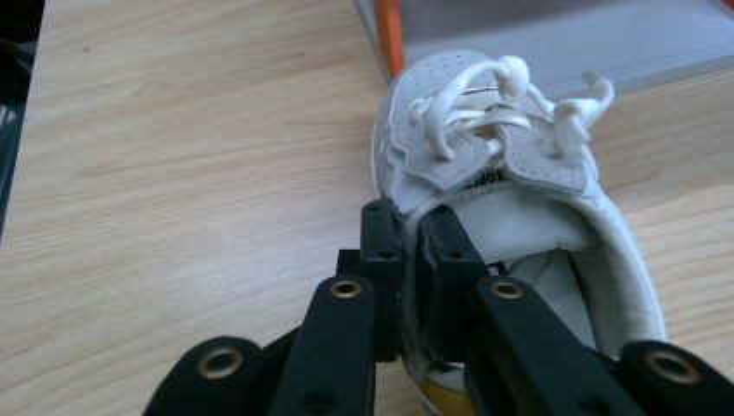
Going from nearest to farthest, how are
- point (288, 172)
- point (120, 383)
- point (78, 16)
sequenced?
point (120, 383) < point (288, 172) < point (78, 16)

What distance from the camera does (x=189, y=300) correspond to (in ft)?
0.580

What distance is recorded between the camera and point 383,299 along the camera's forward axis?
79 mm

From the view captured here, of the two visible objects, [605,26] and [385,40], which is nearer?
[385,40]

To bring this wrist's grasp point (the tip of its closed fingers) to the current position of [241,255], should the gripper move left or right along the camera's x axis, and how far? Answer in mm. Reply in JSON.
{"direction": "left", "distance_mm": 72}

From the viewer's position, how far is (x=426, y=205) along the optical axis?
0.098 m

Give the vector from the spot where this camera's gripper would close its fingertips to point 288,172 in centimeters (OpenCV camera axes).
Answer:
(-5.4, -2.7, 9.6)

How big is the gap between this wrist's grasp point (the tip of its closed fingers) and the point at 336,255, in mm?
78

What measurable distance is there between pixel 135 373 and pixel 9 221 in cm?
11.7

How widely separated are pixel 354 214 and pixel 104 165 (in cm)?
14.8

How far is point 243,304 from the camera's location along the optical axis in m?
0.176

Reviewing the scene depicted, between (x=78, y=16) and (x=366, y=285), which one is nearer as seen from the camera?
(x=366, y=285)

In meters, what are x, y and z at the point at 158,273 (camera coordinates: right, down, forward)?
(-0.103, 0.032, 0.184)

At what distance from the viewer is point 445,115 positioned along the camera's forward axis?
0.326 ft

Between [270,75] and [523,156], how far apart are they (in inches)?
7.86

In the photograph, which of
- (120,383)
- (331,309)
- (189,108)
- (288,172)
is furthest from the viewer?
(189,108)

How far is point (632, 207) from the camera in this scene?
7.68 inches

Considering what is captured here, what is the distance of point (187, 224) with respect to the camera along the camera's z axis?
0.642 feet

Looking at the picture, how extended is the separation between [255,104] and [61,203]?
119 mm

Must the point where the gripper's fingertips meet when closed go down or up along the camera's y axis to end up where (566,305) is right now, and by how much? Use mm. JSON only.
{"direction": "down", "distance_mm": 22}

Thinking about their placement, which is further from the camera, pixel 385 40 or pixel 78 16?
pixel 78 16

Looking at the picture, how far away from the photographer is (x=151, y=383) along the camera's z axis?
0.160 meters

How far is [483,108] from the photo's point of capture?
112mm

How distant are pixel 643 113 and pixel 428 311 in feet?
0.730

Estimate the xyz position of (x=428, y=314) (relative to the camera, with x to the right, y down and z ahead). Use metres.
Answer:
(0.014, 0.024, 0.084)

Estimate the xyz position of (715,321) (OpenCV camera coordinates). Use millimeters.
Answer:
(156, 50, 167)

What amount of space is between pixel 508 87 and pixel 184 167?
0.589ft
